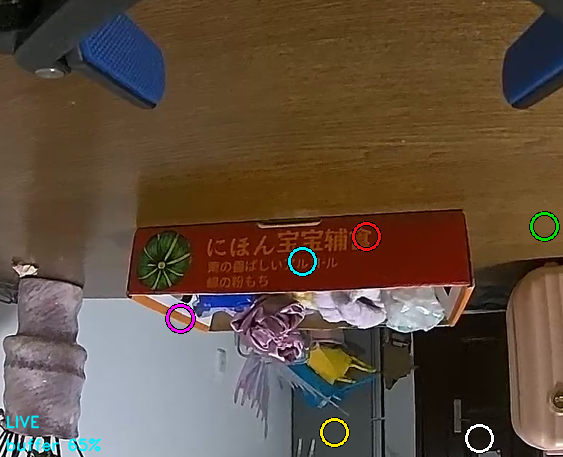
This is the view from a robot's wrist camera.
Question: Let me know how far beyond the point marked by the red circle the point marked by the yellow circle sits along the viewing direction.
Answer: 2592 millimetres

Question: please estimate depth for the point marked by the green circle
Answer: 500 millimetres

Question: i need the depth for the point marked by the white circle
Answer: 4385 millimetres

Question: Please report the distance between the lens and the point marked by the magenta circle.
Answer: 637 millimetres

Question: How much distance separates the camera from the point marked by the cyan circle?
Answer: 481 millimetres

